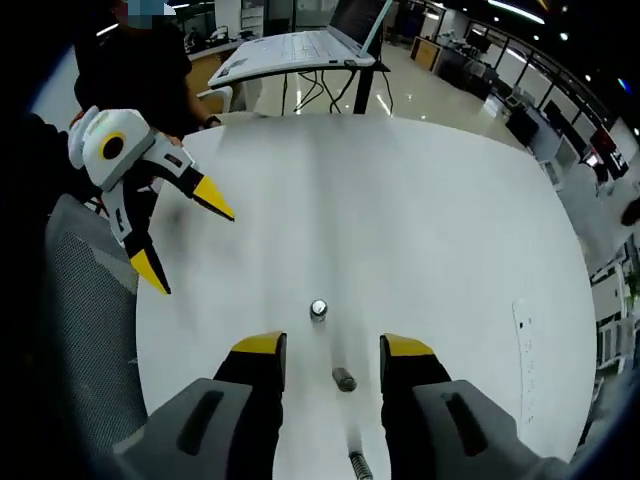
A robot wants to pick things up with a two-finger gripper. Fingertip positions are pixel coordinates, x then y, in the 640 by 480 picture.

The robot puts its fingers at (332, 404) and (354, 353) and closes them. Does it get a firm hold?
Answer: Yes

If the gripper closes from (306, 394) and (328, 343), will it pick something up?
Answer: No

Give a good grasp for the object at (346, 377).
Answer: [[326, 389], [358, 367]]

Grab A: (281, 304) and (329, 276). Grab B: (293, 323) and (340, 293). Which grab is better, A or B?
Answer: B

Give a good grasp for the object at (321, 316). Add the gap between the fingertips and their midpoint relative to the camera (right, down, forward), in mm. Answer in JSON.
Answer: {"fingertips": [[300, 310], [335, 309]], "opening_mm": 38, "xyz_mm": [-11, 71, 220]}

